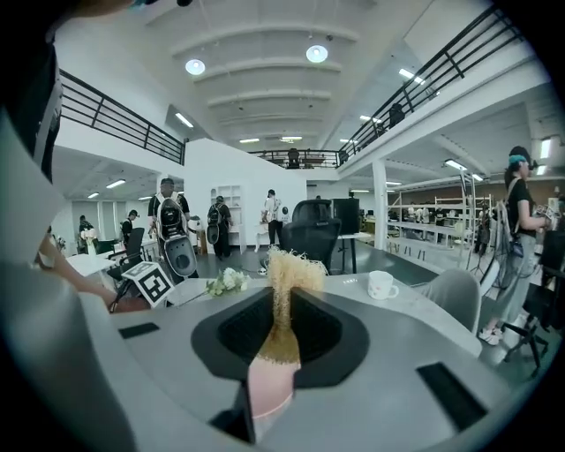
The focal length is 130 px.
> For this image, determine the depth of the surface at (337, 213). In meters, please.
1.58 meters.
> distance from the sponge at pixel (284, 269) to the cup at pixel (381, 284), in meters?
0.52 meters.
> depth of the cup at pixel (381, 284)
In meters, please.
0.41 meters.
> Report the depth value at the sponge at pixel (284, 269). In meters, please.
0.11 meters.
> Quick check: how far is the surface at (363, 132) from the surface at (337, 213), in meters?
3.65 meters.
> distance camera the surface at (361, 171)
In meters, please.
3.89 meters.
> Tell me how far into the scene the surface at (277, 157) sits, measured from the camera. In meters, please.
5.09 meters.
